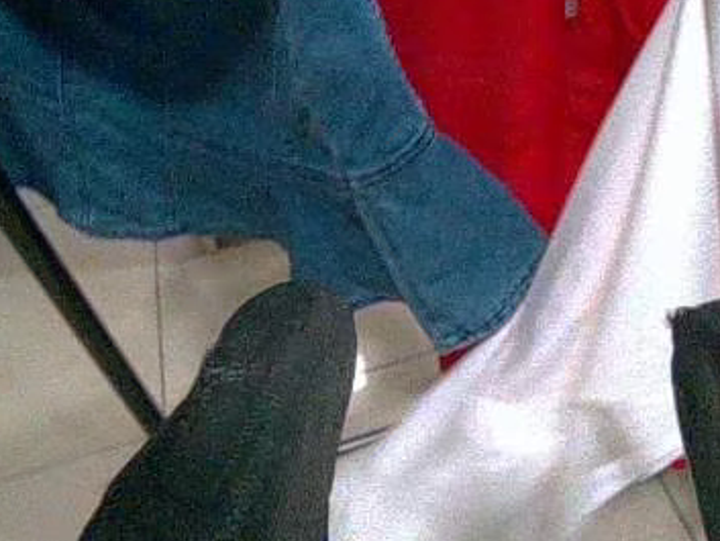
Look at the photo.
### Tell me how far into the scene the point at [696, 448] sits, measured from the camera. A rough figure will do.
~89 mm

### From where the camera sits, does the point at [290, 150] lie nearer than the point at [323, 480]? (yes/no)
no

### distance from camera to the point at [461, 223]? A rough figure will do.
~440 mm

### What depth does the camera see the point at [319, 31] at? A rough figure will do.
~369 mm

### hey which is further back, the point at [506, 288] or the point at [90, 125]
the point at [90, 125]

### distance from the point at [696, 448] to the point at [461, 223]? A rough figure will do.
~354 mm

